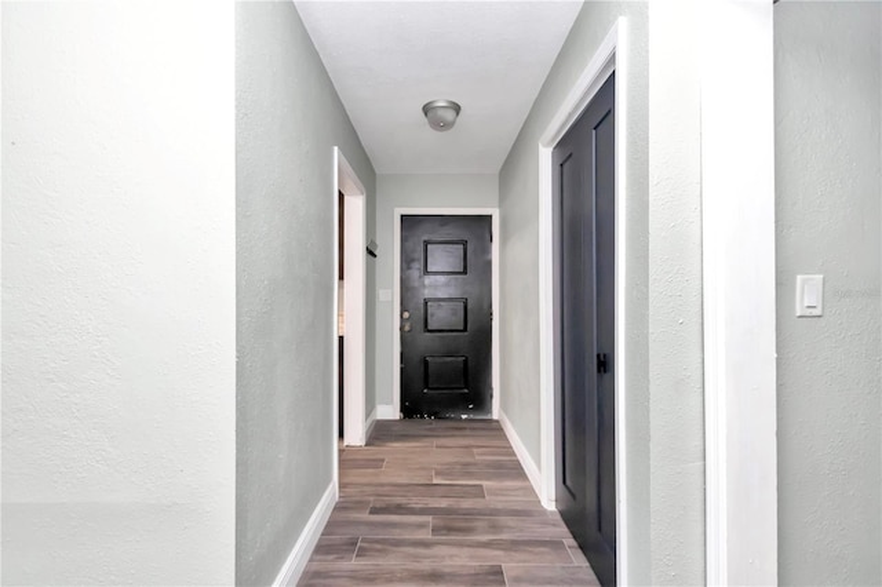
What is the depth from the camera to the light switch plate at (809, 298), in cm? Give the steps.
Edge pixels: (809, 274), (809, 317)
Real size across the line of sight: about 11.4 cm
Size in the image = 317 - 274 = 43 px
Focal length: about 460 px
Distance = focal length * real size / size in the image = 460 * 11.4 / 43 = 122.0 cm
